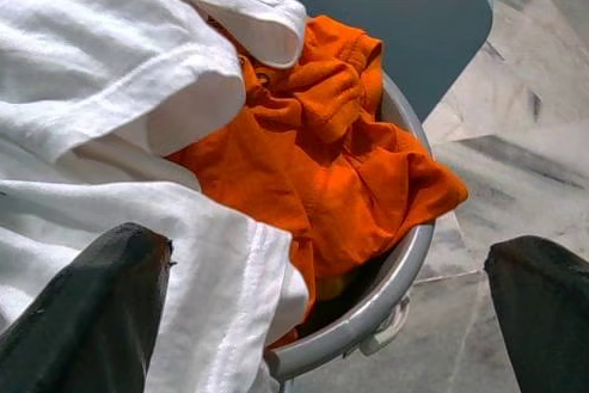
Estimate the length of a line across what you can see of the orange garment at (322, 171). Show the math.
Physical size ≈ 14.9 cm
Endpoints: (242, 52), (378, 253)
Apparent size = sqrt((378 - 242)^2 + (253 - 52)^2) = 243 px
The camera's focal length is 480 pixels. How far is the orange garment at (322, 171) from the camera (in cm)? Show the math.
Distance = focal length * physical size / apparent size = 480 * 14.9 / 243 = 29.4 cm
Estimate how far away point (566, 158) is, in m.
1.186
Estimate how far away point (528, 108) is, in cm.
125.6
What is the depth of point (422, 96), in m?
0.452
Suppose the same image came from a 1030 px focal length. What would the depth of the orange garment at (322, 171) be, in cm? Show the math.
Distance = focal length * physical size / apparent size = 1030 * 14.9 / 243 = 63.2 cm
